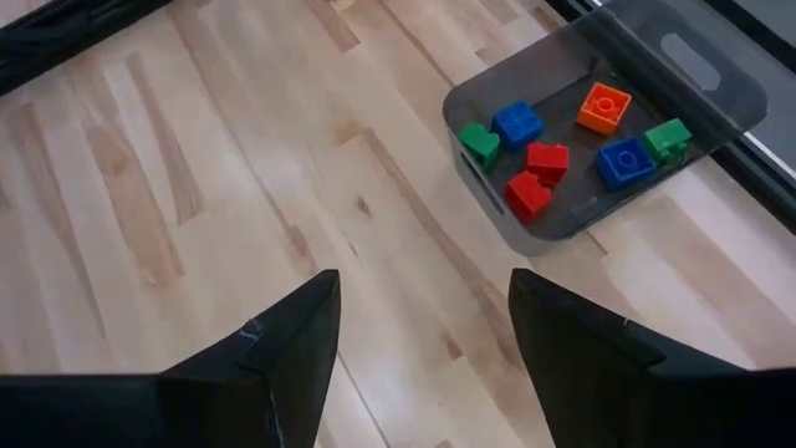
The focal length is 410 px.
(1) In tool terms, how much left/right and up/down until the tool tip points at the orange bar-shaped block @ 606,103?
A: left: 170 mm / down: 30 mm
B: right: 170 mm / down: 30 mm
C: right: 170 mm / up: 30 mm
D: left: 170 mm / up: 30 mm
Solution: C: right: 170 mm / up: 30 mm
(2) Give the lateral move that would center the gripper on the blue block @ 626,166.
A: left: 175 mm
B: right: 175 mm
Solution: B: right: 175 mm
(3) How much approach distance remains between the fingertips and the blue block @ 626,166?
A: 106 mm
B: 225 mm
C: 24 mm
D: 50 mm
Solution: B: 225 mm
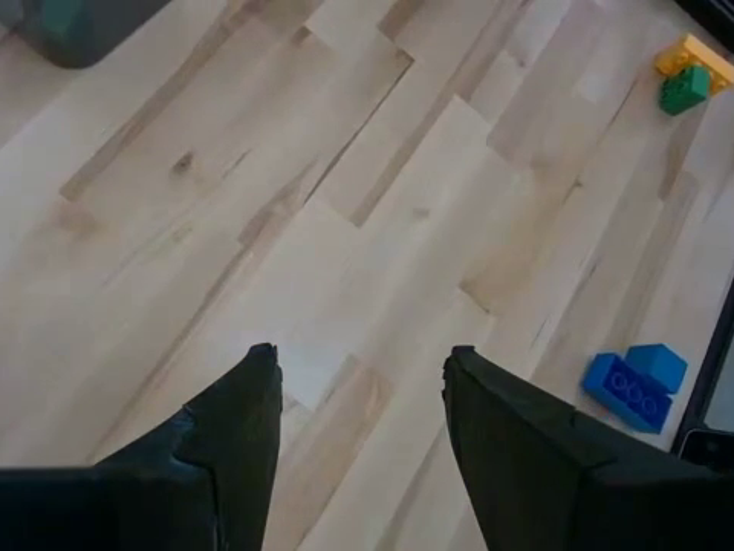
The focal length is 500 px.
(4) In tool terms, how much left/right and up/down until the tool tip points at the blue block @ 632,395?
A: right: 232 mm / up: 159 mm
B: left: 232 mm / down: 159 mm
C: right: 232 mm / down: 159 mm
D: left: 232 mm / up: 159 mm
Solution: C: right: 232 mm / down: 159 mm
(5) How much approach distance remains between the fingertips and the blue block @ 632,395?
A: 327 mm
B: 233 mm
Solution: B: 233 mm
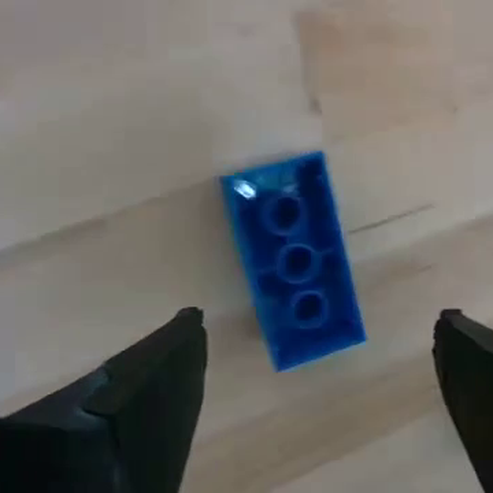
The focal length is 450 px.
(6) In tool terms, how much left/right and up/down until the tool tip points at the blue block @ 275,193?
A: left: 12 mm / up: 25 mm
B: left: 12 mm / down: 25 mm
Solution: A: left: 12 mm / up: 25 mm
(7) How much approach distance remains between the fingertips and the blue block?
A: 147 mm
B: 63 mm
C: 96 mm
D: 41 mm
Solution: D: 41 mm
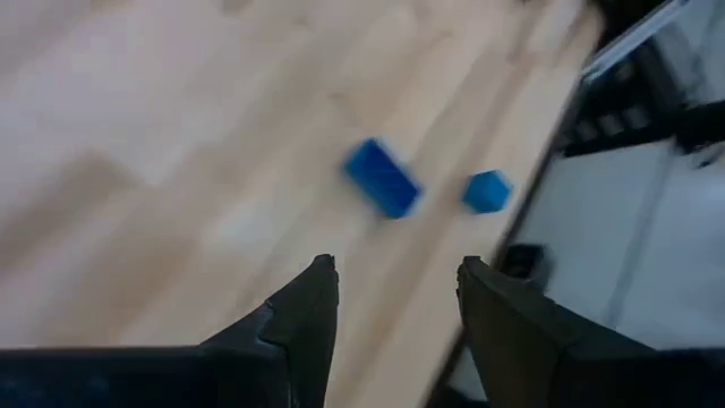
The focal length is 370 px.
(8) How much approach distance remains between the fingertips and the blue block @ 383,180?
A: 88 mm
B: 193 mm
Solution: B: 193 mm
